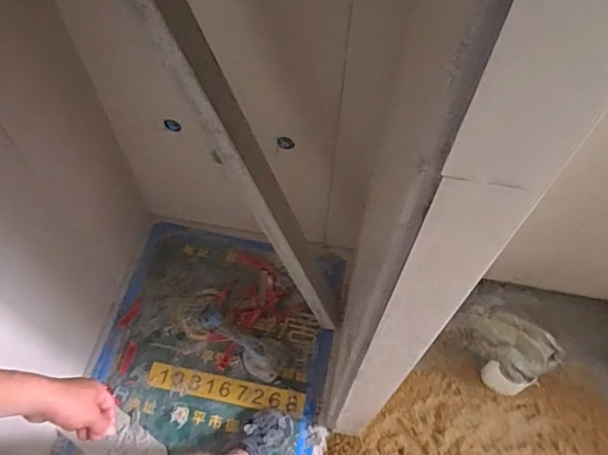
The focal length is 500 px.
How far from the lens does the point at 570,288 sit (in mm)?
1556

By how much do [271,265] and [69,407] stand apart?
98.6 centimetres

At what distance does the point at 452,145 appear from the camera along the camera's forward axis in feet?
1.099

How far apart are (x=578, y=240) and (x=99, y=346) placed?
54.98 inches

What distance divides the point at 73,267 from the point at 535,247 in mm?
1328

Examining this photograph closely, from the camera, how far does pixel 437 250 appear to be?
45.9cm

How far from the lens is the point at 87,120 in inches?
49.12

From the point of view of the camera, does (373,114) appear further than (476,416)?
No

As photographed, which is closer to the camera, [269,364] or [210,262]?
[269,364]

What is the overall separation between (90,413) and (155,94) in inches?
28.95

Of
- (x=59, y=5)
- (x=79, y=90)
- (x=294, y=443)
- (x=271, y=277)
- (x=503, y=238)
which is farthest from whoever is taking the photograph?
(x=271, y=277)

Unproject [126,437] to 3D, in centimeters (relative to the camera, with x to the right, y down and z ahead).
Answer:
(-46.3, 54.7, 130.3)

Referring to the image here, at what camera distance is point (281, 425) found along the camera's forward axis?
130.4cm

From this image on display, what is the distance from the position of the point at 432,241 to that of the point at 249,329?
1108 millimetres

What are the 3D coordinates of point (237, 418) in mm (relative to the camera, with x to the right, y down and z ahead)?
(-178, 515, 1346)

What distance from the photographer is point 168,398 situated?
1368 millimetres

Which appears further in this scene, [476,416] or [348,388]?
[476,416]

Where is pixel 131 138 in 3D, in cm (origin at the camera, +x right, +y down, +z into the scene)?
(-46.2, -23.7, 134.0)

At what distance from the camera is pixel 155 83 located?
3.568 feet

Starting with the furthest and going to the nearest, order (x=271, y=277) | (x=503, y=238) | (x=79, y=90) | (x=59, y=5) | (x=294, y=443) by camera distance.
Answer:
(x=271, y=277) > (x=294, y=443) > (x=79, y=90) > (x=59, y=5) > (x=503, y=238)

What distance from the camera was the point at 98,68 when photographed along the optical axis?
1099 mm

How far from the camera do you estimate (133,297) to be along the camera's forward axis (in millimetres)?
1499

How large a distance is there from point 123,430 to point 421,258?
1135mm
